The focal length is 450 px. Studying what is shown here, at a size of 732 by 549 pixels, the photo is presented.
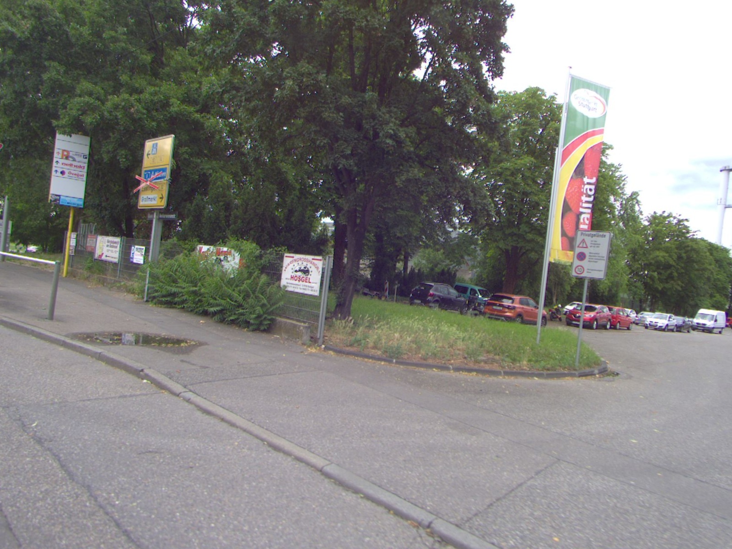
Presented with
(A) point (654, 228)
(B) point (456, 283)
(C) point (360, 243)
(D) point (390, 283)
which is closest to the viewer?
(C) point (360, 243)

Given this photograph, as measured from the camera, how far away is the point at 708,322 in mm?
48823

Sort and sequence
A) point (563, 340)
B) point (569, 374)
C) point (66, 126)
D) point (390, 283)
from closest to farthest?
point (569, 374), point (563, 340), point (66, 126), point (390, 283)

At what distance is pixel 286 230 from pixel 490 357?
7.23 m

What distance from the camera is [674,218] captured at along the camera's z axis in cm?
7368

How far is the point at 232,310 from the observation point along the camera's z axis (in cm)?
945

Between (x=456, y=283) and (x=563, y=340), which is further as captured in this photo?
(x=456, y=283)

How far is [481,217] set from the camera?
9.68 metres

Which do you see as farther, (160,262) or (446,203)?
(160,262)

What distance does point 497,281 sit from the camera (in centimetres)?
4028

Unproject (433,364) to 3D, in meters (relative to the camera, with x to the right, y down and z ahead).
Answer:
(1.18, 1.52, 7.84)

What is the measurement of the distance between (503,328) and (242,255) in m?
9.21

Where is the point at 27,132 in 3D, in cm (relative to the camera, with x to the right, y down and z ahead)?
(-1398, -564, 1964)

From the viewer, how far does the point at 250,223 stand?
38.3 ft

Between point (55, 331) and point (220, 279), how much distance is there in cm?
298

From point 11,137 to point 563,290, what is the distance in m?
50.7

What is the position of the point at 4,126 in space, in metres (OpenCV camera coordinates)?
(-15.79, -6.19, 20.81)

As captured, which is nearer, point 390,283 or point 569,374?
point 569,374

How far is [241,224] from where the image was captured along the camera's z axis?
11.5 metres

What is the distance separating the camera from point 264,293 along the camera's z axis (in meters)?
9.58

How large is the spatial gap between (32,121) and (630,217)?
59417 millimetres

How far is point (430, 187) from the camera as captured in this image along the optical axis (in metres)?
8.96

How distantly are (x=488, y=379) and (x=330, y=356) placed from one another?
2738mm
